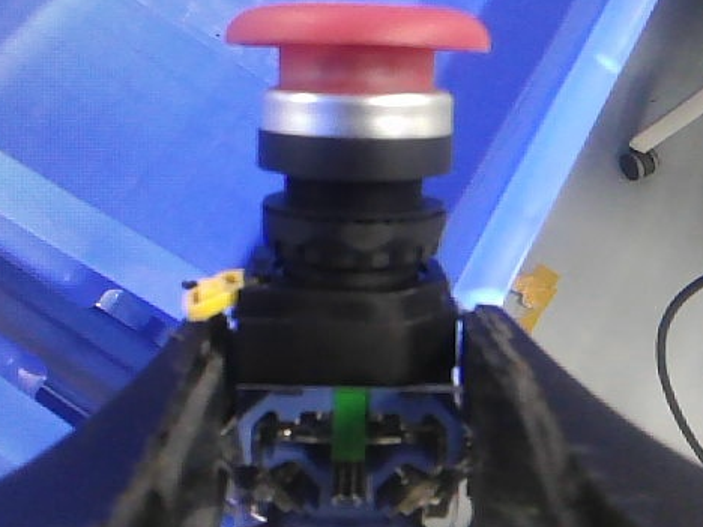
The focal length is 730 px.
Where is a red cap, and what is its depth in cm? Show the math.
Location: (343, 48)
Endpoints: (280, 48), (488, 48)
Apparent size = 488 - 280 = 208 px
Physical size ~ 3.0 cm
Distance from the camera = focal length * physical size / apparent size = 730 * 3.0 / 208 = 10.5 cm
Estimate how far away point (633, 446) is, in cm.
7.5
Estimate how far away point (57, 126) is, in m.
0.387
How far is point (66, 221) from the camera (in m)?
0.208
